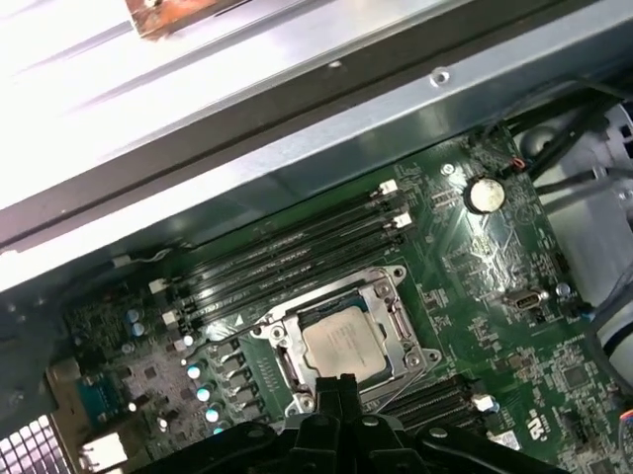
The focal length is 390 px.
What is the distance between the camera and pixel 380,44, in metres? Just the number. 0.090
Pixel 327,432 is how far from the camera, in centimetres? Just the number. 10.4
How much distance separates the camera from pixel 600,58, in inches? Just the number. 7.8
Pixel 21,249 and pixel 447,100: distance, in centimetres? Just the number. 11.2
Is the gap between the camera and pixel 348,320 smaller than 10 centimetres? nope
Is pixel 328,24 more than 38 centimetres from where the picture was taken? nope
